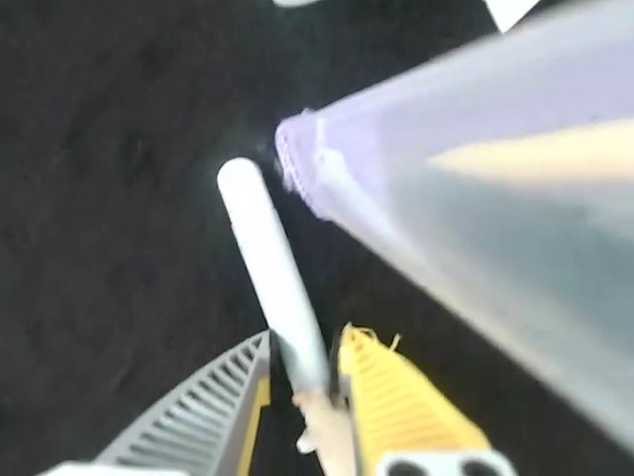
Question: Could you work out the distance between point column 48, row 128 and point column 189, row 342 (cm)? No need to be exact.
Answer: 7

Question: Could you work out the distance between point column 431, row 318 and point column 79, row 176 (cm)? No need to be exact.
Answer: 12

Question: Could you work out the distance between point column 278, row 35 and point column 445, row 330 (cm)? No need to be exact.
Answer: 11

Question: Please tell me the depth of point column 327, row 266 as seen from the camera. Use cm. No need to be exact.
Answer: 14

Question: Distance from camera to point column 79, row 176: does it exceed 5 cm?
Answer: Yes

